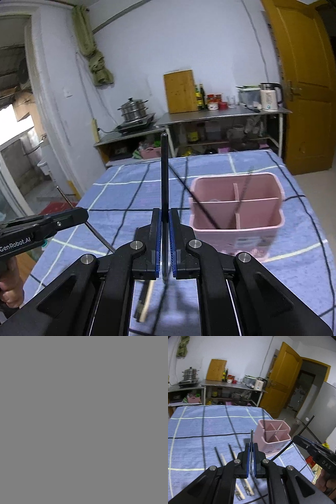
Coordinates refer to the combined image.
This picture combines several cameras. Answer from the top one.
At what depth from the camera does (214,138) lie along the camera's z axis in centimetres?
155.8

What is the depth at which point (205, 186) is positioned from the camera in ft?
0.927

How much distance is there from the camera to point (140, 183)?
569mm

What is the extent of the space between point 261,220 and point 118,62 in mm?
1885

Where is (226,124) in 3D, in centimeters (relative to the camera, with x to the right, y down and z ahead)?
(59.5, -44.8, 151.6)

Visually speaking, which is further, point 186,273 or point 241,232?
point 241,232

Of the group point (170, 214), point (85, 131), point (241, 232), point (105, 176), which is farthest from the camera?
point (85, 131)

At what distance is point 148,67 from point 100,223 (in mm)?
1601

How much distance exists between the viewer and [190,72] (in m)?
1.358

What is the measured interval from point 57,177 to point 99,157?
0.843 metres

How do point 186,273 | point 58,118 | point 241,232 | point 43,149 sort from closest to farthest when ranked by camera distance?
1. point 186,273
2. point 241,232
3. point 58,118
4. point 43,149

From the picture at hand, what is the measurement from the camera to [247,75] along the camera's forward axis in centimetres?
128.2

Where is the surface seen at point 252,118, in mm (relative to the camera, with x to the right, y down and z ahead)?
(792, -473, 1303)

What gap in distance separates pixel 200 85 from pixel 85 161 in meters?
1.339

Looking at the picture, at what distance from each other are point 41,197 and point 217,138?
2934 millimetres

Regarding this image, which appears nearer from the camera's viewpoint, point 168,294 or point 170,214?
point 170,214

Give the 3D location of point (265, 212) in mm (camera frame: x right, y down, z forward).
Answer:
(164, 73, 221)

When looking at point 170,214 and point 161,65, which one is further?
point 161,65

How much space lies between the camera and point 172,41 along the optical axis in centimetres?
125.2

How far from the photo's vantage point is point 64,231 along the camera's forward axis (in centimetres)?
40.7

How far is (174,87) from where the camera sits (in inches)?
57.97

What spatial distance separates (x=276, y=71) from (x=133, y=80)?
1.563 meters

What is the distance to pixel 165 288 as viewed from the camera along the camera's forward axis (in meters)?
0.230
